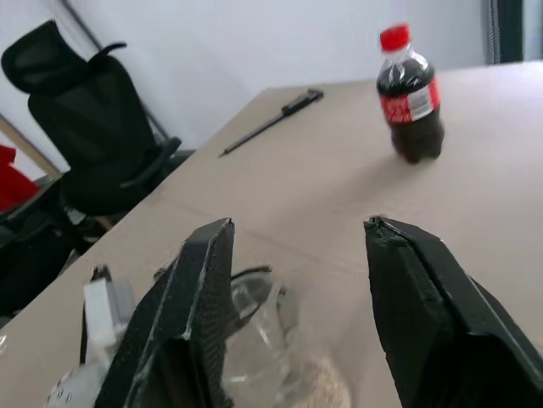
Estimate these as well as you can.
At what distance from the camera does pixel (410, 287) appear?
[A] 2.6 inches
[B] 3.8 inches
A
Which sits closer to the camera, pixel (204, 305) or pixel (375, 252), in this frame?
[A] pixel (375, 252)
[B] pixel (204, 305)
B
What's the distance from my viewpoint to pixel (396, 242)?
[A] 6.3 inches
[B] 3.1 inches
B
